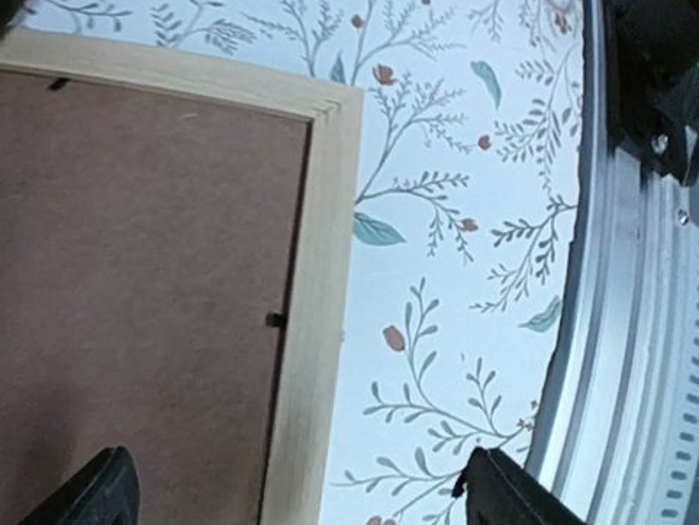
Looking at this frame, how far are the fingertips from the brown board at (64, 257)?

10cm

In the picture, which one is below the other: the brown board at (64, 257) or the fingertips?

the fingertips

